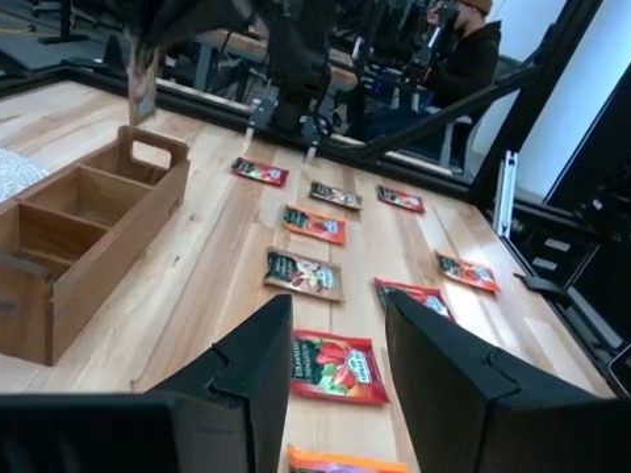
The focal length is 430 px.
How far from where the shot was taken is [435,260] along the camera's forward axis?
524 mm

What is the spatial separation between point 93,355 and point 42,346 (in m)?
0.032

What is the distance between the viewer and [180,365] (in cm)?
27.0

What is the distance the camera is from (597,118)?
2589 mm

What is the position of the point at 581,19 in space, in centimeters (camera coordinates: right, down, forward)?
(40.1, -32.8, 65.2)

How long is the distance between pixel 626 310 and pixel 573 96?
159.4 centimetres

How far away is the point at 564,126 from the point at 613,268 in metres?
1.151

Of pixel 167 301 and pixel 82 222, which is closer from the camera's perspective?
pixel 82 222

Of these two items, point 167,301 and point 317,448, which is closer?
point 317,448

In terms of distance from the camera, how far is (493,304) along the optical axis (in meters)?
0.478

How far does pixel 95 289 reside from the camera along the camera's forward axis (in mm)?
273

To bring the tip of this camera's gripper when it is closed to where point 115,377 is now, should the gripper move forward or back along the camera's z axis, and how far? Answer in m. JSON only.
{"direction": "forward", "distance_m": 0.138}

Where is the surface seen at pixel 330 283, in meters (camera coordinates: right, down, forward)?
(0.014, 0.045, 0.407)

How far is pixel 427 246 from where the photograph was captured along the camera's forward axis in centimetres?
55.6

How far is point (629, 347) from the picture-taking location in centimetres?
40.0

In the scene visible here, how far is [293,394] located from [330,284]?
0.464 ft

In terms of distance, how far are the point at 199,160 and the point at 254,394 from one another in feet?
1.760

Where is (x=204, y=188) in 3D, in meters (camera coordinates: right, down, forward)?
(-0.131, -0.056, 0.499)

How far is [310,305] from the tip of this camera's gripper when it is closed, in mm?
262

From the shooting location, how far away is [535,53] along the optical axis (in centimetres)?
69.5

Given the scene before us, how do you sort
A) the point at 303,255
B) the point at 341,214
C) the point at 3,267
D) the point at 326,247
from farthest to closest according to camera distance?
the point at 341,214, the point at 326,247, the point at 303,255, the point at 3,267

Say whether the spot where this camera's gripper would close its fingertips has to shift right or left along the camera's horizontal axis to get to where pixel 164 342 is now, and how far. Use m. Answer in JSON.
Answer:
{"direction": "left", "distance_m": 0.109}

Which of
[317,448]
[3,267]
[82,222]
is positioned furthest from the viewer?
[82,222]

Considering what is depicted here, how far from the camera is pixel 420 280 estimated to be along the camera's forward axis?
46.8cm

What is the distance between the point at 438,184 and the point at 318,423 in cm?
58.9

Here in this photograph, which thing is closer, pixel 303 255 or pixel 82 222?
pixel 82 222

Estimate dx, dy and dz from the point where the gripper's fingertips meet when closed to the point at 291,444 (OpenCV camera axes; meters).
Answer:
(-0.021, 0.101, 0.136)
